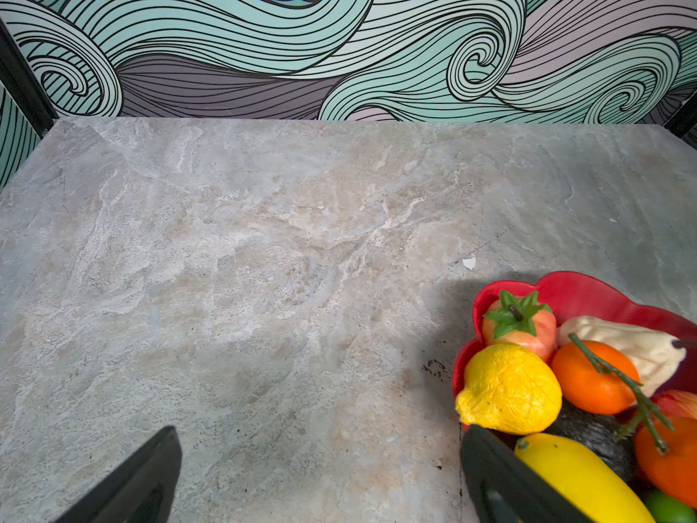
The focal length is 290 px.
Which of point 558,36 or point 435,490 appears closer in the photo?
point 435,490

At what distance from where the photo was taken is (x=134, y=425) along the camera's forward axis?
0.211m

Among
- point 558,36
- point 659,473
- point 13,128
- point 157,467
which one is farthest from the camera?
point 558,36

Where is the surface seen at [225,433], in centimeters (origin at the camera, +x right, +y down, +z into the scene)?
(-9.6, 12.5, 21.8)

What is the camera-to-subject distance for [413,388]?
0.262 m

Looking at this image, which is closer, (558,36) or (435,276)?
(435,276)

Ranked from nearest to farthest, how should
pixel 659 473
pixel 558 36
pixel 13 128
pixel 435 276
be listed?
pixel 659 473, pixel 435 276, pixel 13 128, pixel 558 36

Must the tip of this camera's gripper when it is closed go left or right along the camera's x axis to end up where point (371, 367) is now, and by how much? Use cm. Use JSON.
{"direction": "right", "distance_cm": 2.8}

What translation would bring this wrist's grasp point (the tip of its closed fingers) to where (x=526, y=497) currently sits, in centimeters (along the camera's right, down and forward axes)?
(4.9, -0.2, -2.5)

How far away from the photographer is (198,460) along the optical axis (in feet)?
0.672

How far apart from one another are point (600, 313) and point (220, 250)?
38.5 centimetres

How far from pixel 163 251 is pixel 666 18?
84.5 centimetres

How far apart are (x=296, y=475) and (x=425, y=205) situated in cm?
33.2

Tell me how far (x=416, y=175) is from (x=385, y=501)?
38.1 cm

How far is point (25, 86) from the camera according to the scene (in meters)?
0.391

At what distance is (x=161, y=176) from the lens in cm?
38.1

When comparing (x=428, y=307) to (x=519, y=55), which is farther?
(x=519, y=55)

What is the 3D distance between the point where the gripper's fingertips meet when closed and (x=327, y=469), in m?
0.153

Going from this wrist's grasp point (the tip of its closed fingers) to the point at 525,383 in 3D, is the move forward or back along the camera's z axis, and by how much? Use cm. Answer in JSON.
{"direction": "forward", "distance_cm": 9.8}

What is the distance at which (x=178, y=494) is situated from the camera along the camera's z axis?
0.629 ft

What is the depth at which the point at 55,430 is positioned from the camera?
199mm

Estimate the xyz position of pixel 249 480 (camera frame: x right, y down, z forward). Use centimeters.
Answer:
(-7.2, 14.8, 20.3)

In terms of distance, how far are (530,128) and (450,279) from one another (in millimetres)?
424

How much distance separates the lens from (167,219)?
337 millimetres

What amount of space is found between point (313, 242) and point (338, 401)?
16.9 centimetres

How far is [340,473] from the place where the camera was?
0.215 metres

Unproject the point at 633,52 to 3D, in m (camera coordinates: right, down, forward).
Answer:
(0.498, -0.345, 0.576)
